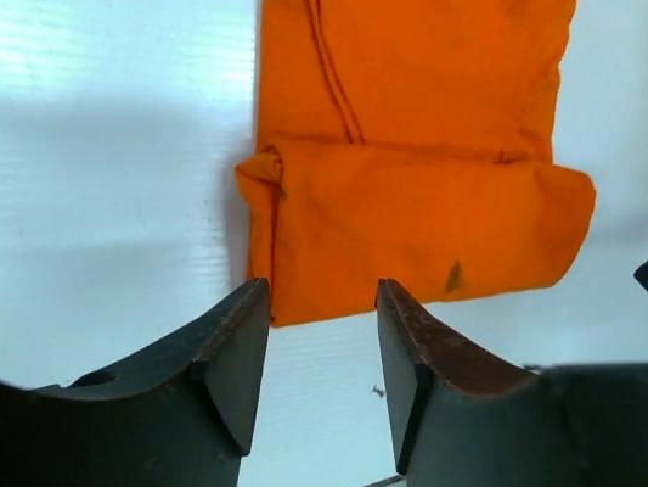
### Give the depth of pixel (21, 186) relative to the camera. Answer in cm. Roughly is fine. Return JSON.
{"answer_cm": 19}

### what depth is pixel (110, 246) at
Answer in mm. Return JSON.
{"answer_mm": 210}

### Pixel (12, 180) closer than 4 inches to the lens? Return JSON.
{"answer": false}

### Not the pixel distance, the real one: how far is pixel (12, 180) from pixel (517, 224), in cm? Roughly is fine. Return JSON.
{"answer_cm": 25}

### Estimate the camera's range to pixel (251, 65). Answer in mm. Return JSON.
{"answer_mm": 215}

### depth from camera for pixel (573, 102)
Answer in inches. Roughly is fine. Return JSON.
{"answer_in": 12}

